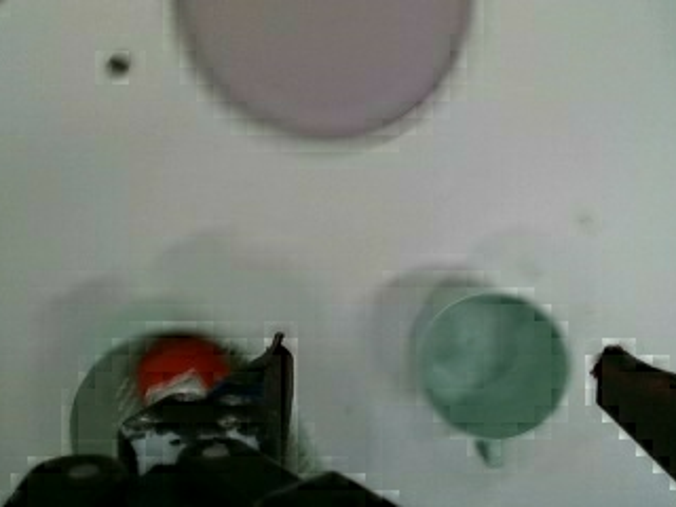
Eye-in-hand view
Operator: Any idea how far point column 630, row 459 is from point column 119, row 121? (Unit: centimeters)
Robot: 52.4 cm.
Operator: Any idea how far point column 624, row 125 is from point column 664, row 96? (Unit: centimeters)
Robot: 4.3 cm.
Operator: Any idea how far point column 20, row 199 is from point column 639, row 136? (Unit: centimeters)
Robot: 53.3 cm.
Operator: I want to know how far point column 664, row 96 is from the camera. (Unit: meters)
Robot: 0.574 m.
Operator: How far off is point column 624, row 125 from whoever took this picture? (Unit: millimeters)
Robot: 573 mm.
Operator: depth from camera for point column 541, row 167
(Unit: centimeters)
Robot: 57.1 cm.
